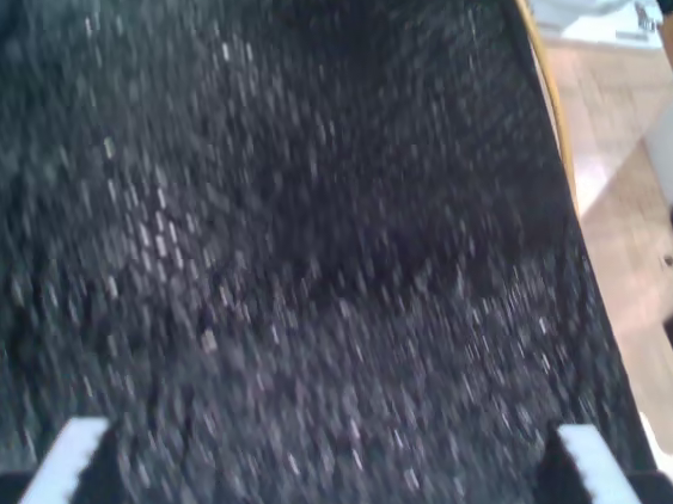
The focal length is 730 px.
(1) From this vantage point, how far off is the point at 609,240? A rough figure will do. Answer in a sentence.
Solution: Relative to the camera, the point at 609,240 sits at a depth of 46 cm.
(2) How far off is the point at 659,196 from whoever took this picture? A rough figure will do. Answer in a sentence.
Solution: The camera is separated from the point at 659,196 by 48 cm.
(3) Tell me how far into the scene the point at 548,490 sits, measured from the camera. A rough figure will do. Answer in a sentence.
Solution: The distance from the camera to the point at 548,490 comes out to 13 cm.
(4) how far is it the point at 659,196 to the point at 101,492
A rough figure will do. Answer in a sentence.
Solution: Going straight from the point at 659,196 to the point at 101,492 covers 45 cm.
